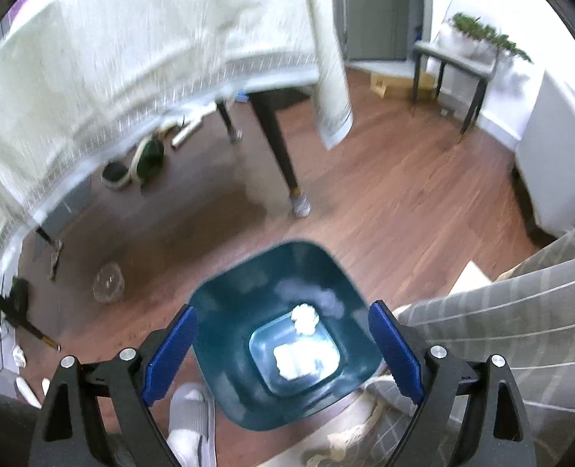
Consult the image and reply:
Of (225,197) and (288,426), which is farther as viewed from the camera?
(225,197)

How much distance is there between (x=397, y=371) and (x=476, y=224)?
85.4 cm

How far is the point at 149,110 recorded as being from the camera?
0.242 metres

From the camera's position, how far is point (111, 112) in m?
0.206

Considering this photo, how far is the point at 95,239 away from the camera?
772 mm

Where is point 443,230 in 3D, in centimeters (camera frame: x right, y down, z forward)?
(50.4, -1.3, 65.0)

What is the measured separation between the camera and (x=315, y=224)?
2.320 ft

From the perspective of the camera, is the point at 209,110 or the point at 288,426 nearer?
the point at 288,426

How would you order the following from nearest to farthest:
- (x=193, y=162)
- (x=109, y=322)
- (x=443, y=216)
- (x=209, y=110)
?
1. (x=109, y=322)
2. (x=443, y=216)
3. (x=193, y=162)
4. (x=209, y=110)

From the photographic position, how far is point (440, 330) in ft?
0.820

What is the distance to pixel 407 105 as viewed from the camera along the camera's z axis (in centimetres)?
114.1

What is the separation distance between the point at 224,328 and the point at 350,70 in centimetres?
197.8

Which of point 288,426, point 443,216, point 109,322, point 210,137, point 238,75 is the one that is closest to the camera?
point 238,75

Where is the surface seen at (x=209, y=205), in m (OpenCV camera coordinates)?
(-0.270, -0.097, 0.793)

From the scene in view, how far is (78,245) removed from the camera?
2.516 ft

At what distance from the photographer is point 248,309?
47.0 centimetres

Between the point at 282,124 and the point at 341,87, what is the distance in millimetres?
769

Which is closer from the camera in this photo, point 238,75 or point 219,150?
point 238,75

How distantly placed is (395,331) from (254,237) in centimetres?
63.5

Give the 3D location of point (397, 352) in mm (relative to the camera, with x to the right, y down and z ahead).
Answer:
(43, 46, 76)

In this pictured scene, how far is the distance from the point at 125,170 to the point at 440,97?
6.299ft

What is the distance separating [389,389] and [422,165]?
848mm

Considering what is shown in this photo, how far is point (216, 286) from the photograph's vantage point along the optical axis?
334mm
